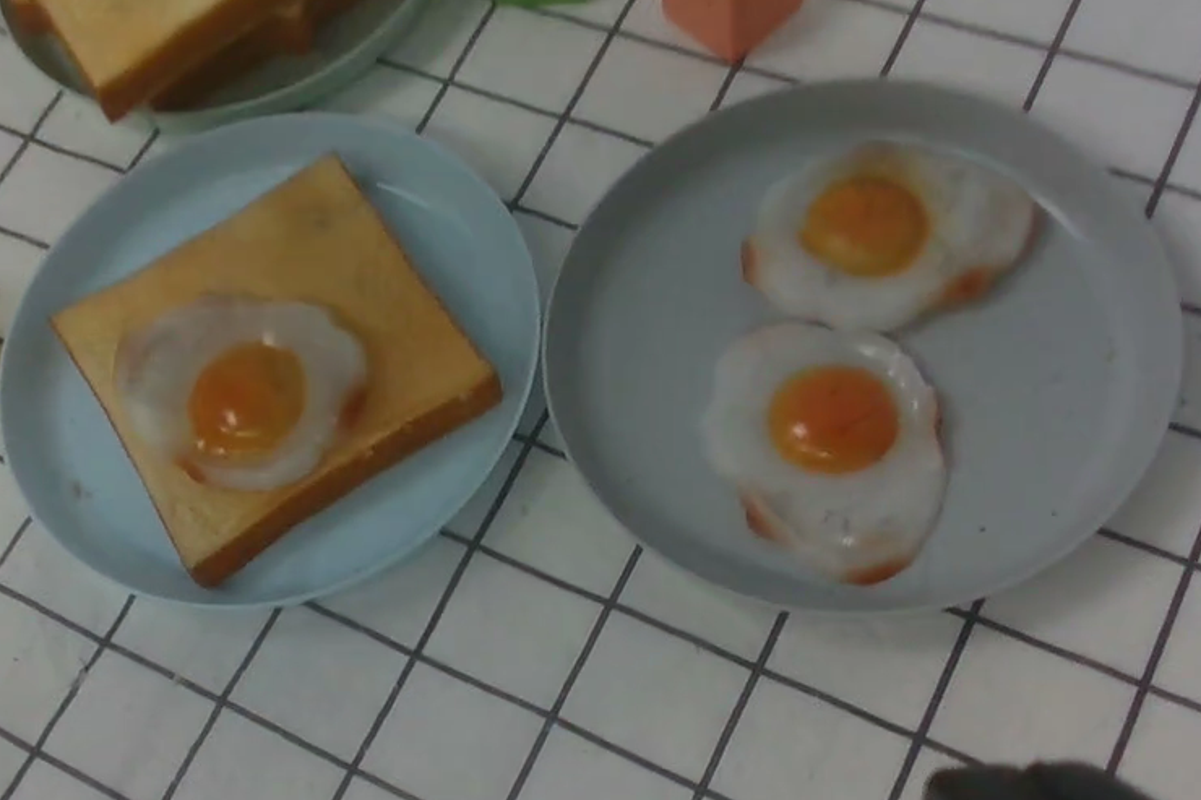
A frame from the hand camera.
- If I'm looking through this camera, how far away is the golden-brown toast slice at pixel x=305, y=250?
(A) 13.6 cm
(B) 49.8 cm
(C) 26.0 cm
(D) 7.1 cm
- B
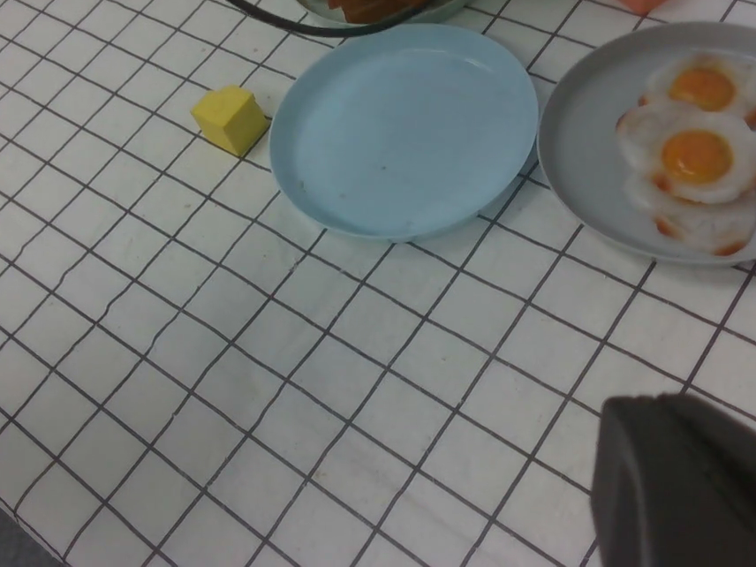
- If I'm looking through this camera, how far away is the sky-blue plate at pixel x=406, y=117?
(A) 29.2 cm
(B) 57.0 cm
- B
